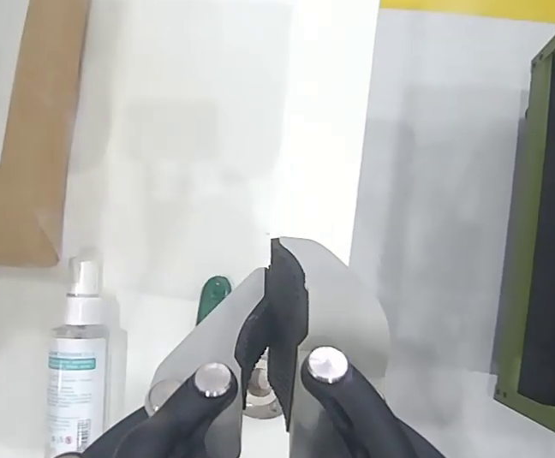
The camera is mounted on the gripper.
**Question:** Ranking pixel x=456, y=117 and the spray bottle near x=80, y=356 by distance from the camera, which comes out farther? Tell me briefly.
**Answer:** Pixel x=456, y=117, it's more distant.

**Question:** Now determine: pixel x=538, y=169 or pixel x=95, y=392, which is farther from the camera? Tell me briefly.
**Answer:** My answer is pixel x=538, y=169.

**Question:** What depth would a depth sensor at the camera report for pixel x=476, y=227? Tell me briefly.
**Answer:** It's 88.4 cm away.

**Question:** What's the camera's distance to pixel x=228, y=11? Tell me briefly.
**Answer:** 32.3 cm.

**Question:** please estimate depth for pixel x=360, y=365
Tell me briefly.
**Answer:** It's roughly 8.9 cm from the lens.

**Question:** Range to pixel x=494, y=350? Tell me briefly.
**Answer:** That's 84.0 cm.

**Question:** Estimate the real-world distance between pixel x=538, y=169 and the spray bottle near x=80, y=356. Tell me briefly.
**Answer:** My estimate is 81.4 cm.

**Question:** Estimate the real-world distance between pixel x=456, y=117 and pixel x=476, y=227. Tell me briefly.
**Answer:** That's roughly 24.8 cm.

